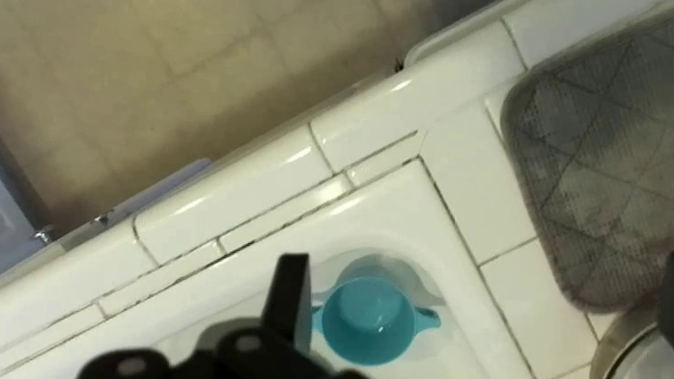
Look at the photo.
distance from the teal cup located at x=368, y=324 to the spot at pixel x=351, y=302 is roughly 29 mm
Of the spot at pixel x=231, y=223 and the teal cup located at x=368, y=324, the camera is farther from the teal cup located at x=368, y=324.
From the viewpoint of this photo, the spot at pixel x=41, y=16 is 1485 mm away.
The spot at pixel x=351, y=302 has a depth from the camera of 654 mm.
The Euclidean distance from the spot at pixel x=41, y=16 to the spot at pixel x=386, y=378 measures 1212 mm.
